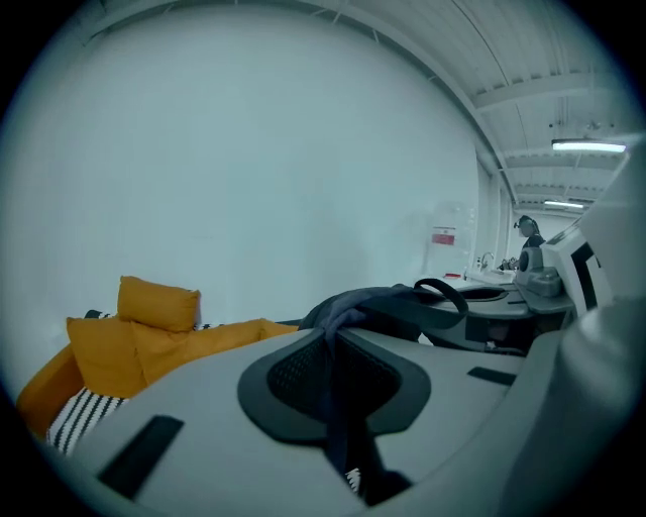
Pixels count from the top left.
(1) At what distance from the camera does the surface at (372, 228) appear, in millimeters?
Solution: 762 mm
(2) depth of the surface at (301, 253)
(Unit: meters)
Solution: 0.657 m
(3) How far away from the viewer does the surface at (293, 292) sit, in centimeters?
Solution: 66.7 cm
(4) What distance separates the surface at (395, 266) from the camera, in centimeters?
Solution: 85.0 cm
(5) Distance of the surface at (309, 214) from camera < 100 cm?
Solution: yes
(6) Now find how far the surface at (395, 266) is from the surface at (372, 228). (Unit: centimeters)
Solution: 27.5 cm
